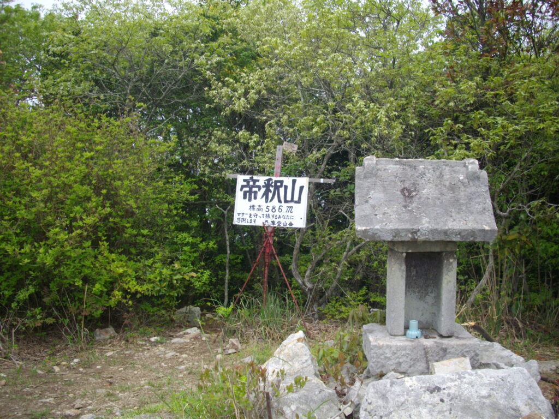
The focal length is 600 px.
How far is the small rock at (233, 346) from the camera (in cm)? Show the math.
Opposite edges: (224, 347), (241, 347)
True size ≈ 12.2 cm
Size in pixels = 241 - 224 = 17 px
Depth = focal length · true size / size in pixels = 600 · 12.2 / 17 = 430.6 cm
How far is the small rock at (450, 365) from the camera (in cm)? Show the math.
Opposite edges: (429, 368), (470, 363)
True size ≈ 20.3 cm
Size in pixels = √((470 - 429)² + (368 - 363)²) = 41 px
Depth = focal length · true size / size in pixels = 600 · 20.3 / 41 = 297.1 cm
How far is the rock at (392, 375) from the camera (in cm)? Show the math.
Opposite edges: (382, 377), (404, 376)
True size ≈ 10.9 cm
Size in pixels = √((404 - 382)² + (377 - 376)²) = 22 px
Depth = focal length · true size / size in pixels = 600 · 10.9 / 22 = 297.3 cm
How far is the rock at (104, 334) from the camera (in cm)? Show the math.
Opposite edges: (94, 337), (116, 333)
True size ≈ 17.8 cm
Size in pixels = √((116 - 94)² + (337 - 333)²) = 22 px
Depth = focal length · true size / size in pixels = 600 · 17.8 / 22 = 485.5 cm
